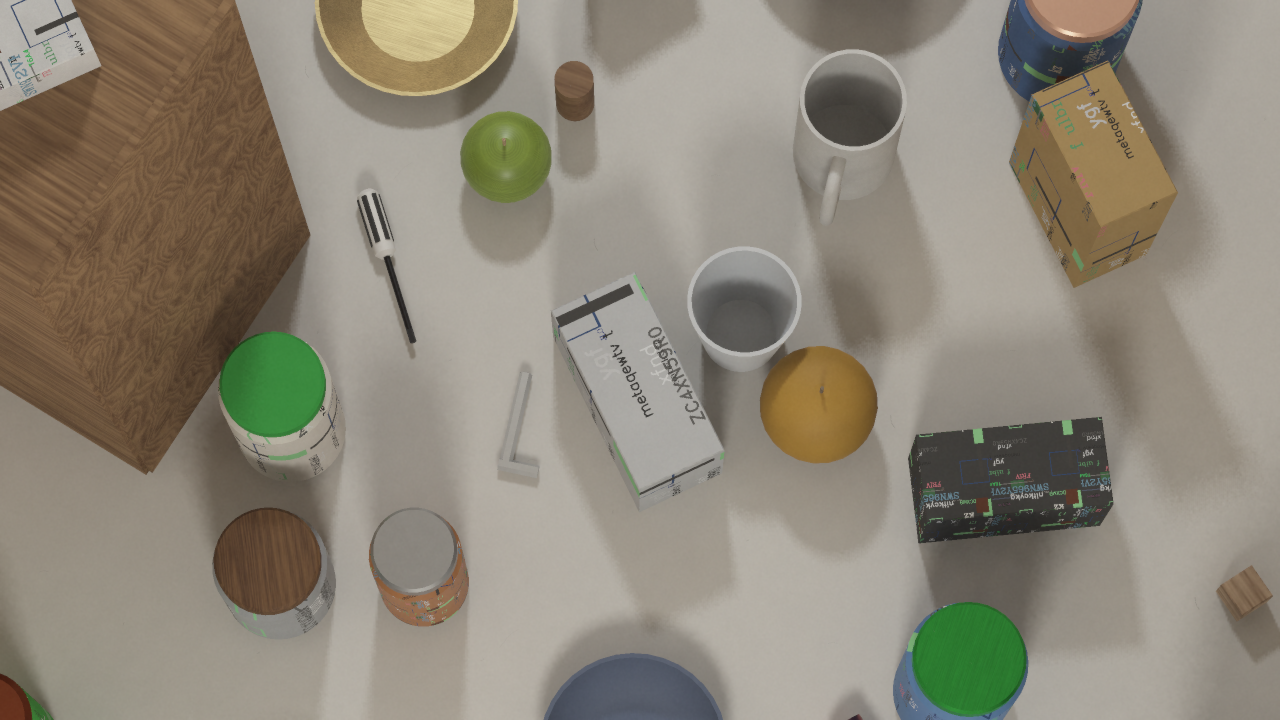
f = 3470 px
does the mug at [848, 126] sit further than 5 m away from the lens Answer: No.
The screwdriver at [382, 244] is how far from the camera (m)? Just the number. Answer: 2.44
how far is the box at [1010, 480] from the mug at [848, 126] in real life
Use m. Just the number. Answer: 0.30
I want to know how far the box at [1010, 480] is from the camera. Use m. Just the number. Answer: 2.34
Tell me the distance from the camera to the jar at [961, 666]. Use m. Just the number. Answer: 2.24
Can you estimate how far the spot at [990, 490] is from the jar at [961, 666] (m)? Just the number. Answer: 0.15
